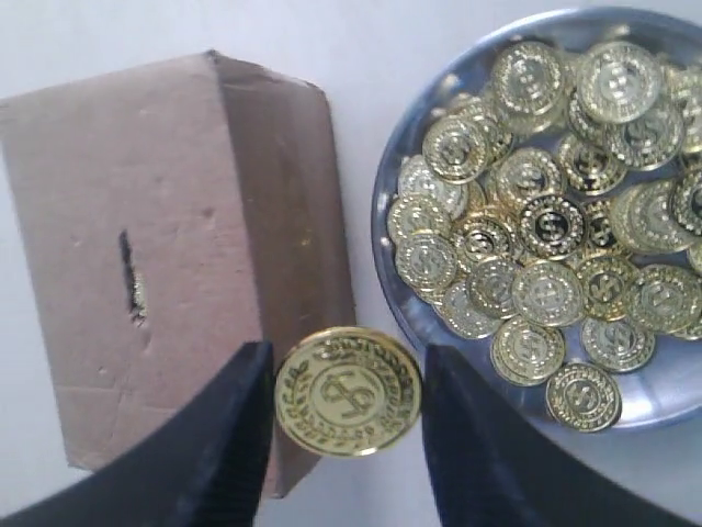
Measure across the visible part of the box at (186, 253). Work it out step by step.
Actual size ≈ 16.2 cm
Edge pixels: (33, 285), (341, 221)
Apparent size = √((341 - 33)² + (285 - 221)²) = 315 px
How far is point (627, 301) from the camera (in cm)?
26.4
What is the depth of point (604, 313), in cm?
27.0
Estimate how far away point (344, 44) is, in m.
0.302
